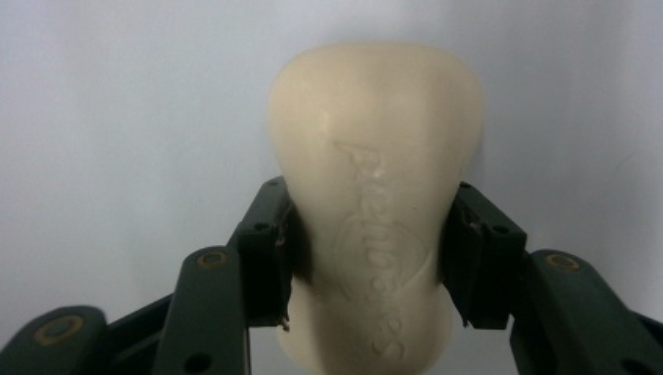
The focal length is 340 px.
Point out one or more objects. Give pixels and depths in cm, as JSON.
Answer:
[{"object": "cream oval soap bar", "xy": [376, 194], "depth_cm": 6.3}]

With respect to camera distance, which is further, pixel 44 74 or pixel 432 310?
pixel 44 74

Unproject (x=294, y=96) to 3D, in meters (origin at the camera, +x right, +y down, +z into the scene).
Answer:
(-0.007, -0.018, 0.068)

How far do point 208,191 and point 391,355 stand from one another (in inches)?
3.15

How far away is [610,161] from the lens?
0.109 m

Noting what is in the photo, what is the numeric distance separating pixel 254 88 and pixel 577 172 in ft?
0.356

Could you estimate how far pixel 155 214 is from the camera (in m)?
0.123

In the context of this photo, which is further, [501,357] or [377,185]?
[501,357]

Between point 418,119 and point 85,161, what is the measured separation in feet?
0.385

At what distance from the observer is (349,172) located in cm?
6.2

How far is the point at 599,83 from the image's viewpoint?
0.337 ft

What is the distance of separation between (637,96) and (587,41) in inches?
0.93

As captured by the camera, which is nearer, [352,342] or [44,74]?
[352,342]

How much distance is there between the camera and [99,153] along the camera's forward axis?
4.64 inches

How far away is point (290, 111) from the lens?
0.068m

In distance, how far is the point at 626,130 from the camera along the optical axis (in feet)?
0.347

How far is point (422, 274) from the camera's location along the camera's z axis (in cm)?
7.1

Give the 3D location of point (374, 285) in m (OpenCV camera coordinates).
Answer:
(0.009, 0.020, 0.069)
